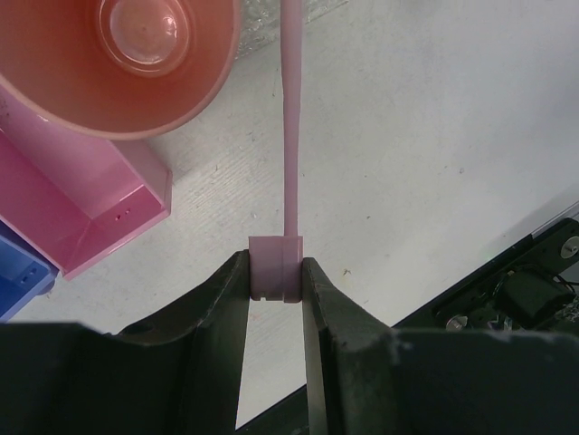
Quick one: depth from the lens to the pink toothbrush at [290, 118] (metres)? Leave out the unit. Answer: 0.146
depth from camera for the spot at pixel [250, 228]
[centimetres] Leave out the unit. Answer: 30.9
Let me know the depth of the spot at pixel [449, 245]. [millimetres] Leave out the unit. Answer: 378
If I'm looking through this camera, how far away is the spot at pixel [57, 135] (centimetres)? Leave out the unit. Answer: 23.8
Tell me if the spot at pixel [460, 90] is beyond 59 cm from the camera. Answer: no
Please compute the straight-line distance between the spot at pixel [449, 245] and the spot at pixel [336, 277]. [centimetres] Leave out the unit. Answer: 12.9
